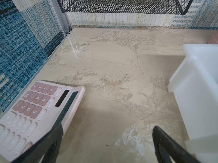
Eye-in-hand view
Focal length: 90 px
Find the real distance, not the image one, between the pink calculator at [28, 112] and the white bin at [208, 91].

about 25.8 centimetres

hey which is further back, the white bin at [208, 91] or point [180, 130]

point [180, 130]

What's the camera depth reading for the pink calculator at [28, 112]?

about 15.7 centimetres

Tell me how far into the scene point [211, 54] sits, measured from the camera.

about 14.4 centimetres

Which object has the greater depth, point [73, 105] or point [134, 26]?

point [134, 26]

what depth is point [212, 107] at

about 10.0 centimetres

